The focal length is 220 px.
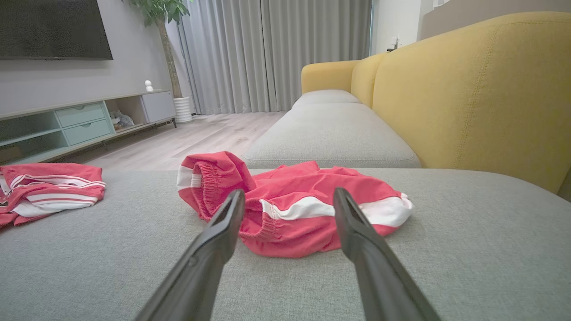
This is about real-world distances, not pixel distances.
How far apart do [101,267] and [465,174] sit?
23.99 inches

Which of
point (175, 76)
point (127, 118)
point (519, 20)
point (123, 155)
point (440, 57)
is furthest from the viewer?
point (175, 76)

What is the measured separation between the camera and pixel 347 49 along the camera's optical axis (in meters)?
3.274

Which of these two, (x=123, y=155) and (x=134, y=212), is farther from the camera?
(x=123, y=155)

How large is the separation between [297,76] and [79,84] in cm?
275.3

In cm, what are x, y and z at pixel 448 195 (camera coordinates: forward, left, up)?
(33.9, -25.6, -2.6)

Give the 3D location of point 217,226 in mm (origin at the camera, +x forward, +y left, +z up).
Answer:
(85, 26, -19)

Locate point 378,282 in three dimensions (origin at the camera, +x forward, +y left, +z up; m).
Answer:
(0.063, -0.027, -0.030)

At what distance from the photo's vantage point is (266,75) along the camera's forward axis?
3.589m

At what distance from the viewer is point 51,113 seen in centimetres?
160.5

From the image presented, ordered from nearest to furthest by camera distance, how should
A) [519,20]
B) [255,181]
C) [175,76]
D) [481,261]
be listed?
1. [481,261]
2. [255,181]
3. [519,20]
4. [175,76]

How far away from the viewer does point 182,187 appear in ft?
1.012

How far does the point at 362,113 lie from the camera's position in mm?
1090

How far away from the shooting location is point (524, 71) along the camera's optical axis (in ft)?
1.440

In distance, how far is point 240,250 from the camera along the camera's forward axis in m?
0.253

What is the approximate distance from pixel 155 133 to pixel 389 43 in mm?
2888

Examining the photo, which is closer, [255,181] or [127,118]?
[255,181]

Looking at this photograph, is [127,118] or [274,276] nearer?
[274,276]

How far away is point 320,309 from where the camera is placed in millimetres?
190

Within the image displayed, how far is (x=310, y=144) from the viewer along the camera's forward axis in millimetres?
699

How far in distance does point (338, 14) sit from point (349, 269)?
3.847 meters

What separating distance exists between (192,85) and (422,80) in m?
3.980

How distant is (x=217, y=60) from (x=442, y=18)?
332.3 centimetres
